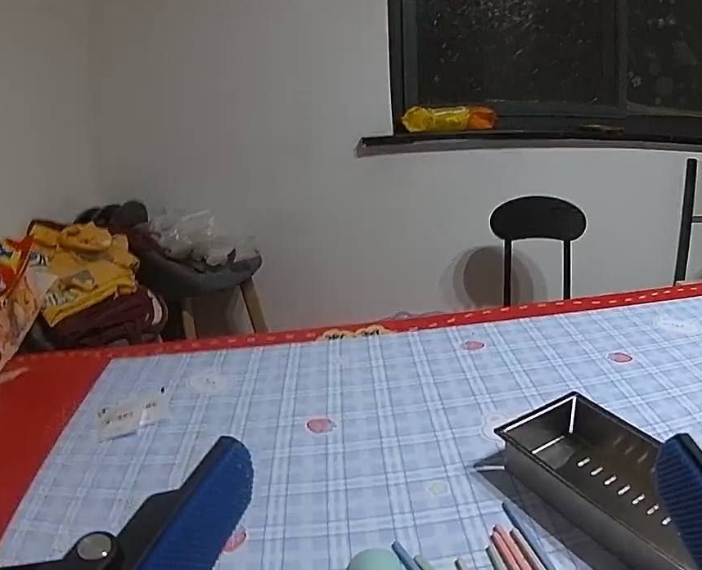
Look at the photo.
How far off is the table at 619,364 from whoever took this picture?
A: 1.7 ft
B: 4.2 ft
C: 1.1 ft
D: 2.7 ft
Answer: A
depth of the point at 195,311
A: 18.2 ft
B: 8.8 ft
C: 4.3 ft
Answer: C
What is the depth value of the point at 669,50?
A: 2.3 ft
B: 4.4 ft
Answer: B
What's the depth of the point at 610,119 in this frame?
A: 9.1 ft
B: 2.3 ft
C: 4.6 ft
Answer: C
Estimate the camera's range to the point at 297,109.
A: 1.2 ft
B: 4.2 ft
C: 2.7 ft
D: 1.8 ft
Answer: B
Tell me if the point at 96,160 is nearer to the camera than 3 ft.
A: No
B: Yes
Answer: A
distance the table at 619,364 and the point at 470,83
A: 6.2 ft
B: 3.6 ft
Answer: B
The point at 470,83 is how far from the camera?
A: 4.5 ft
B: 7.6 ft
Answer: A
